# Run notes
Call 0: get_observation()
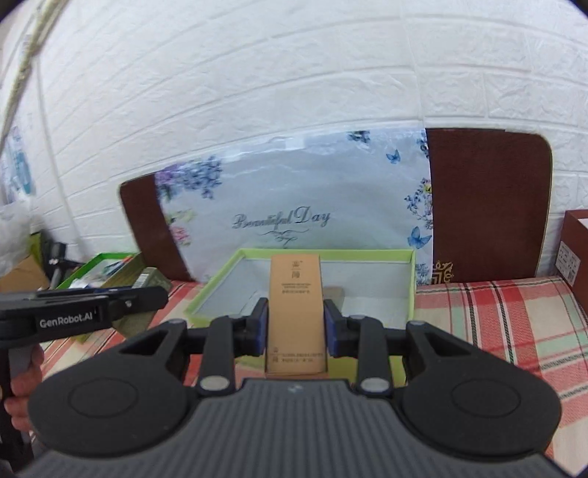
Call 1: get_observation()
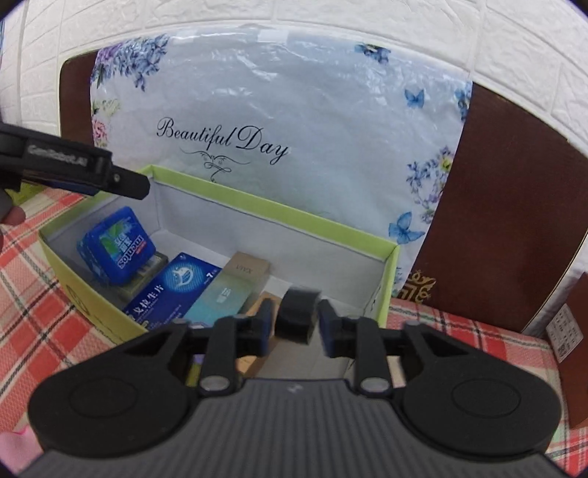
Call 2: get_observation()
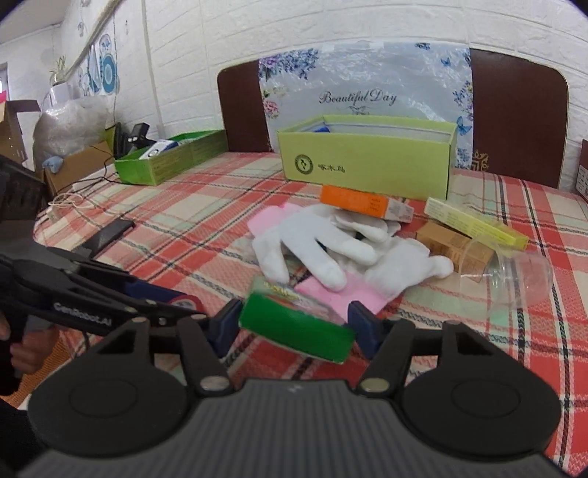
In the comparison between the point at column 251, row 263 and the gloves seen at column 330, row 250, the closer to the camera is the gloves seen at column 330, row 250.
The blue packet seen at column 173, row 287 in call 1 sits 23.5 centimeters from the camera.
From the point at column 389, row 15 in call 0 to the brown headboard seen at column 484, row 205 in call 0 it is 30.5 centimeters.
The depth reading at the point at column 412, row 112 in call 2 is 46.0 centimeters.
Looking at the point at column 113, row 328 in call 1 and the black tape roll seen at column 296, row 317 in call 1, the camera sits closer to the black tape roll seen at column 296, row 317 in call 1.
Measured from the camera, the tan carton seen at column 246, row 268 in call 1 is 26.6 centimeters away.
